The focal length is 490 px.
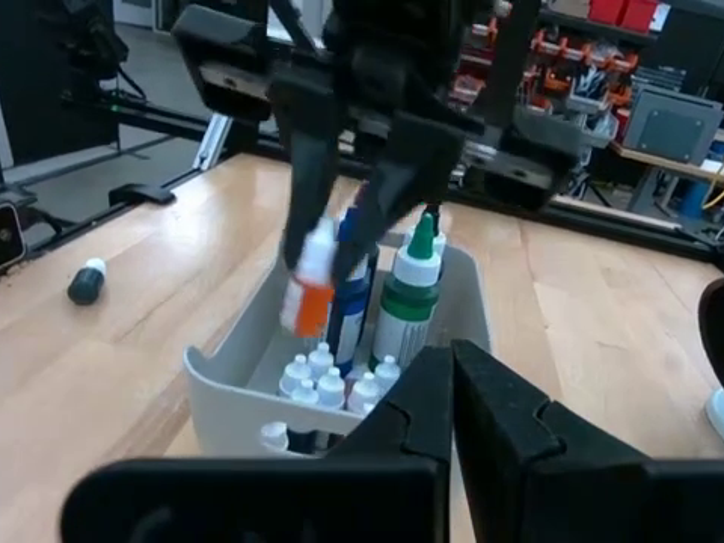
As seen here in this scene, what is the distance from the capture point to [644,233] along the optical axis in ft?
2.25

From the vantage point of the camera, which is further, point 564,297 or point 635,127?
point 635,127

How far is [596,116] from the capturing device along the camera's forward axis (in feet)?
6.64

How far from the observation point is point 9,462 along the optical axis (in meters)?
0.24

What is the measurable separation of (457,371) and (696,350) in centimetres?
46.9

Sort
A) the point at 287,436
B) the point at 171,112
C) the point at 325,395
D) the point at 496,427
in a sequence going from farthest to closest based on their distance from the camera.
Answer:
the point at 171,112, the point at 325,395, the point at 287,436, the point at 496,427

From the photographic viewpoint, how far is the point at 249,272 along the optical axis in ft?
1.43

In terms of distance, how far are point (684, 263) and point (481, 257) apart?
13.14 inches

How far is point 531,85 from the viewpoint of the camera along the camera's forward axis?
6.755 feet

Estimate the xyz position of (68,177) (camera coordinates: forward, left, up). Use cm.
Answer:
(262.1, 149.1, 48.2)

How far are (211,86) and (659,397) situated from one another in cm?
38.4

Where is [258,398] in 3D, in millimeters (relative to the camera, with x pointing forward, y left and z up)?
(197, 40, -50)

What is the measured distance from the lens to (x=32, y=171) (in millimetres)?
2570

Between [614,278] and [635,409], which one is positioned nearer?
[635,409]

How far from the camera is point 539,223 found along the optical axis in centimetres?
68.7

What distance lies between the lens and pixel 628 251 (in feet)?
2.15

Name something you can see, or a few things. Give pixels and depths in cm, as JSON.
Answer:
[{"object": "orange food coloring bottle", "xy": [312, 287], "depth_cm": 19.6}]

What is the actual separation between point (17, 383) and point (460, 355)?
0.948 feet
